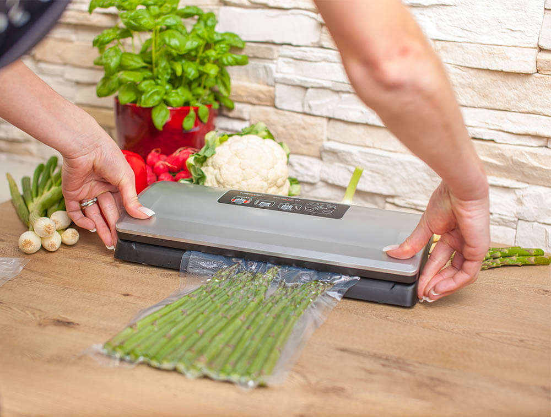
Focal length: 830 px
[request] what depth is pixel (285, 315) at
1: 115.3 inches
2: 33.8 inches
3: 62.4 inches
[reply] 2: 33.8 inches
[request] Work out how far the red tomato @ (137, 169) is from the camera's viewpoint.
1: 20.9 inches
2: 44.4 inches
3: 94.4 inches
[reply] 2: 44.4 inches
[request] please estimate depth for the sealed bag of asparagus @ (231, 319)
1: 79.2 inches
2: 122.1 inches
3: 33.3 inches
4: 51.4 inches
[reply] 3: 33.3 inches
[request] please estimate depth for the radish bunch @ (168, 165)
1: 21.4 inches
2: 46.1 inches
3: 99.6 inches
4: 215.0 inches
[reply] 2: 46.1 inches
